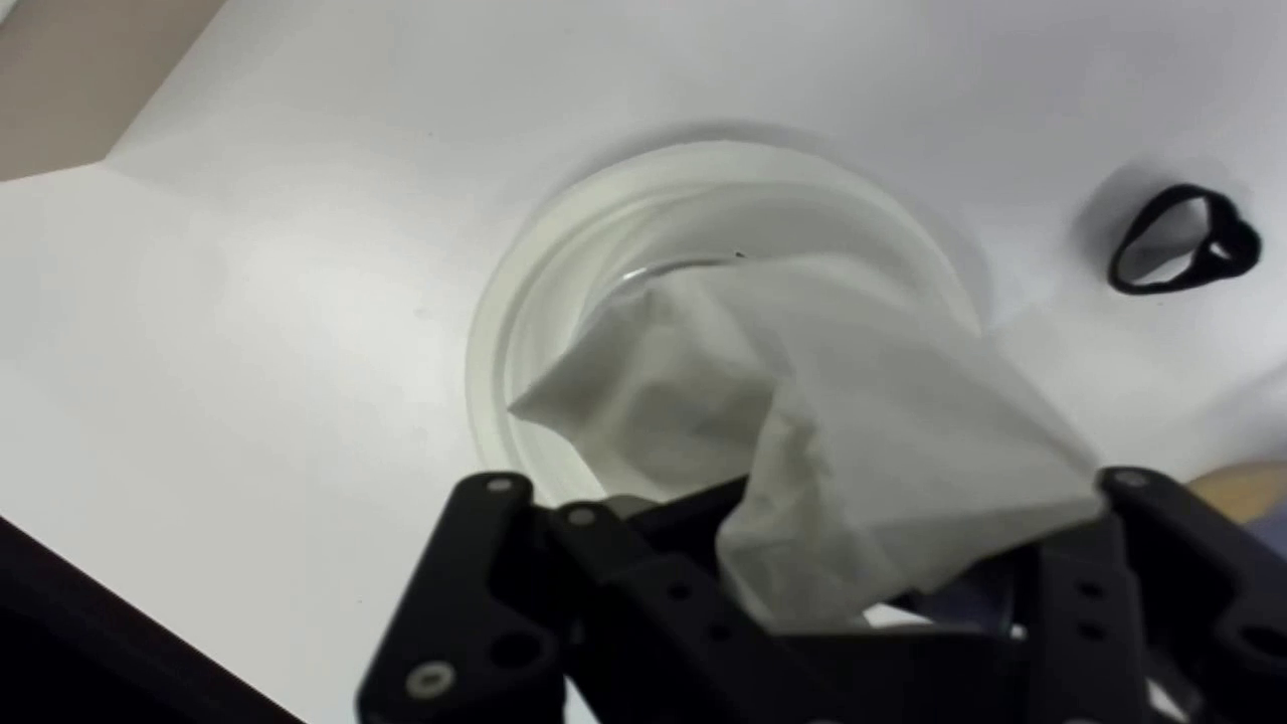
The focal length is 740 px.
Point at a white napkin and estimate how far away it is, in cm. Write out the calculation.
Position in the image: (775, 368)
Edge pixels: (643, 287), (971, 564)
Apparent span = √((971 - 643)² + (564 - 287)²) = 429 px
True span ≈ 7.7 cm
Distance = focal length × true span / apparent span = 740 × 7.7 / 429 = 13.3 cm
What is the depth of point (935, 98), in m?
0.197
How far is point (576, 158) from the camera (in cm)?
20.8
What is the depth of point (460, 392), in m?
0.238
